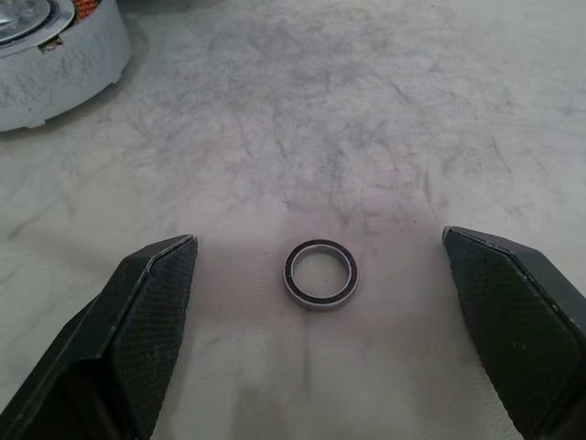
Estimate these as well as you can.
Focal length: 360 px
Determine whether pixel (526, 164) is positioned at a distance of less than 0.3 meters from the camera. True or false?
true
From where this photo was taken, how far away is pixel (360, 386)? Measure in meters.
About 0.087 meters from the camera.
Let me know the depth of pixel (513, 291). Measure in meters.
Its depth is about 0.071 meters.
Along the viewing direction, how far away is pixel (400, 94)? Measure in meters.
I'd estimate 0.154 meters.
the depth at pixel (451, 366)? Measure in meters.
It's 0.089 meters away.
Camera distance of pixel (483, 192)? Measure in meters.
Approximately 0.122 meters.
Find the depth of pixel (276, 62). Measure in meters.
It's roughly 0.169 meters from the lens.
